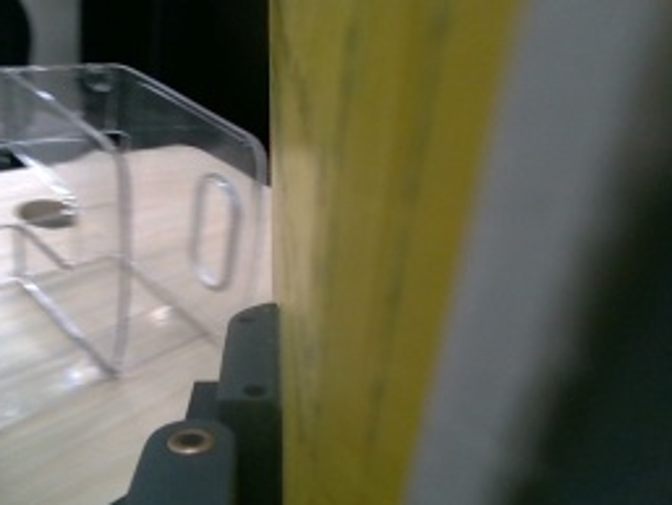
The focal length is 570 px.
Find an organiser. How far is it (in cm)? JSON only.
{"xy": [37, 281], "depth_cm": 40.8}
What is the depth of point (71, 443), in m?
0.305
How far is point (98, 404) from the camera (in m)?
0.330
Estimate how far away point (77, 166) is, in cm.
30.3
